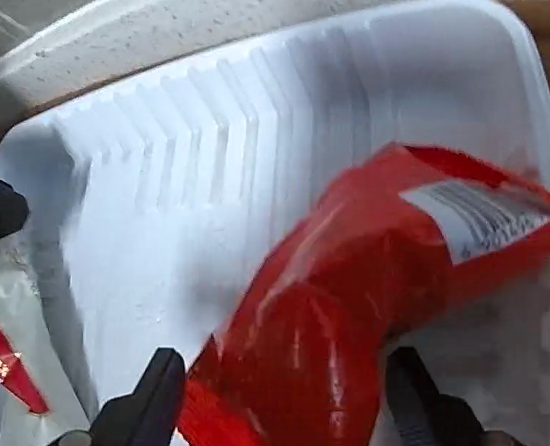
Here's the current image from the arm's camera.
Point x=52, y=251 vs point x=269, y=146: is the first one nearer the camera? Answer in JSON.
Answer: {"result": false}
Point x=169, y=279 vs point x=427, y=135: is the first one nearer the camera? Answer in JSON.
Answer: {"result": false}
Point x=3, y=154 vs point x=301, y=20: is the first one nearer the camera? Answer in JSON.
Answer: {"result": false}
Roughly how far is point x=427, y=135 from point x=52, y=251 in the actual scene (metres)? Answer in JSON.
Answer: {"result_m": 0.207}
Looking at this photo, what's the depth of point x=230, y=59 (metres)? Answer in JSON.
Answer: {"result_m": 0.158}
